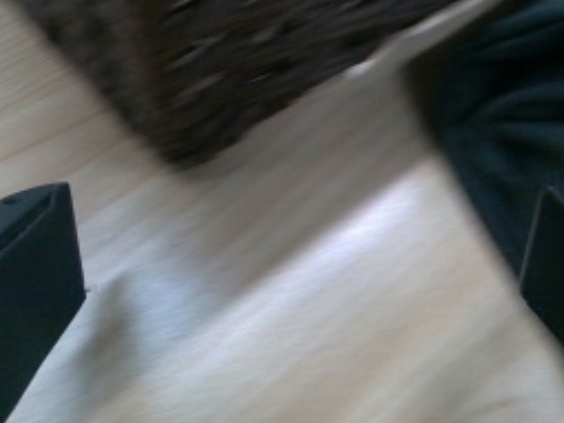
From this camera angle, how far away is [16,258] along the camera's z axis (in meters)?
0.07

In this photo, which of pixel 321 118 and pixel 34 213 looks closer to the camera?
pixel 34 213

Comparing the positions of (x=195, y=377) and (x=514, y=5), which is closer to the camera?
(x=195, y=377)

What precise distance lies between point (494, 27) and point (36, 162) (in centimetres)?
12.3

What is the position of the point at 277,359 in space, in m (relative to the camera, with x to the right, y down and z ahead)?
(-0.001, 0.034, 0.111)

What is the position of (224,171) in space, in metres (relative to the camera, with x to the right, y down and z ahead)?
(-0.016, -0.011, 0.130)

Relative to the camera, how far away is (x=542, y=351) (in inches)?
4.66

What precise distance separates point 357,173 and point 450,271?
35 millimetres

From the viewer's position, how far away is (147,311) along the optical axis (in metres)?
0.11

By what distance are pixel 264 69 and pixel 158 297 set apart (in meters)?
0.06

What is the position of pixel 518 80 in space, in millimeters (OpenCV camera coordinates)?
(60, -33, 123)

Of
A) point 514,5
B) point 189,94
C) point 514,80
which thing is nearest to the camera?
point 189,94

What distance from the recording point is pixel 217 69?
0.10m

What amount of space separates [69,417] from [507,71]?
0.13m

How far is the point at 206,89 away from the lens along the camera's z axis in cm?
10.6

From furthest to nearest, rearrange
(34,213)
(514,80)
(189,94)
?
(514,80)
(189,94)
(34,213)

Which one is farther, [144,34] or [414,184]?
[414,184]

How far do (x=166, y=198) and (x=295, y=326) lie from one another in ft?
0.15

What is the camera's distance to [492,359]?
0.12 meters

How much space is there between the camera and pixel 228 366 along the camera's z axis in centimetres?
11.0

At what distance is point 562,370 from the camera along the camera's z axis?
0.383ft

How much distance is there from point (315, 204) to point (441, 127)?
0.145 feet

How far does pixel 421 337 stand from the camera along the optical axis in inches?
4.60
